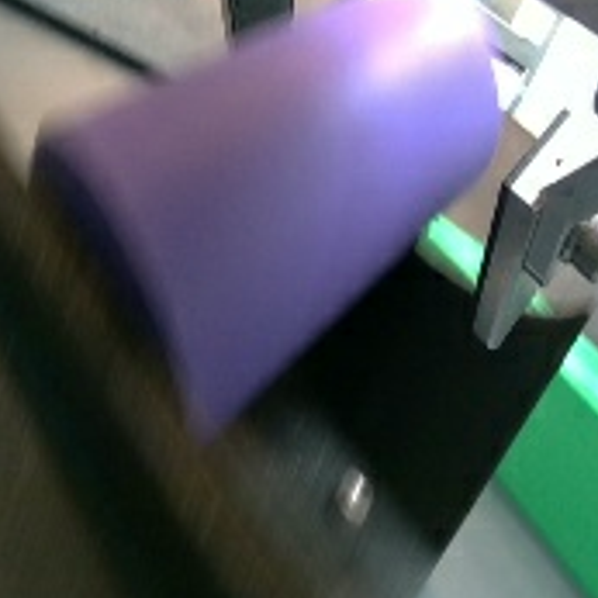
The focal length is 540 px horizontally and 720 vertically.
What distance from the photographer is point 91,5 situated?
32.1cm

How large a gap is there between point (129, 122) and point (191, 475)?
44 millimetres

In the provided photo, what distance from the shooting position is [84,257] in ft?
0.29

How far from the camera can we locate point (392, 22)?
118 millimetres

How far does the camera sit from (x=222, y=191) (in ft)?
0.28

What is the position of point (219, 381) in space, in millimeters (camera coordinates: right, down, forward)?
(-12, 10, 87)

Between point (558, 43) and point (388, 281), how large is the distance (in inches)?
102.29

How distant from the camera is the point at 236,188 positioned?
0.09 metres

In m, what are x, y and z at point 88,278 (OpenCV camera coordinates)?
(-0.032, -0.002, 0.084)

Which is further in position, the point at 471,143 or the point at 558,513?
the point at 558,513

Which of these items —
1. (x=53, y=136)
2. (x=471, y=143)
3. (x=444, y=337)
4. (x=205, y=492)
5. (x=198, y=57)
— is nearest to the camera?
(x=205, y=492)

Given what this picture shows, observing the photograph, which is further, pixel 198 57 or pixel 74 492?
pixel 198 57

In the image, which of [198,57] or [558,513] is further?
[198,57]

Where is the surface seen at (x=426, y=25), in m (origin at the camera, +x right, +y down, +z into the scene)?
(0.030, -0.047, 0.121)

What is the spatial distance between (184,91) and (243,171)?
0.02 metres

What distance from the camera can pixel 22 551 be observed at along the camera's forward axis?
9.3 centimetres

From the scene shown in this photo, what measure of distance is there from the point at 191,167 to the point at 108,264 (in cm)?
1.7

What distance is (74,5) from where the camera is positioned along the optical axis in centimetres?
31.1

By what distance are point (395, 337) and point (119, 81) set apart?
22.9cm

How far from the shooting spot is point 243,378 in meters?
0.09

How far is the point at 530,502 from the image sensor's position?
0.23m

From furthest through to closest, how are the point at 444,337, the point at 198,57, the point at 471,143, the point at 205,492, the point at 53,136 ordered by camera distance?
1. the point at 198,57
2. the point at 444,337
3. the point at 471,143
4. the point at 53,136
5. the point at 205,492

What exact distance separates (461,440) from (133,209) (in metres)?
0.10
